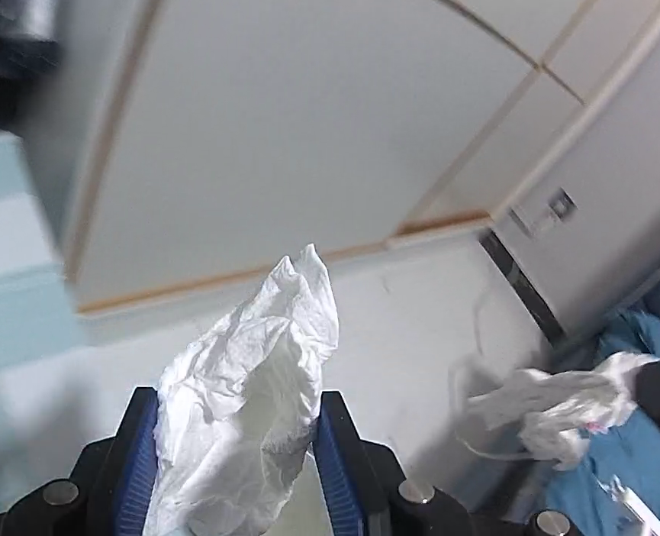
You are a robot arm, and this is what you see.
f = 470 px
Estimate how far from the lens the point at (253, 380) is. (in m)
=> Somewhere near 0.114m.
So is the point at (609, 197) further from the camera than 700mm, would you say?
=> yep
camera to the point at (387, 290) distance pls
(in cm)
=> It's 121.7cm away.
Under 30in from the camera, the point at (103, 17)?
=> yep
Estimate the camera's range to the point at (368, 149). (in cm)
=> Around 68.1cm.
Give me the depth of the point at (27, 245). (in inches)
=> Roughly 10.7in.
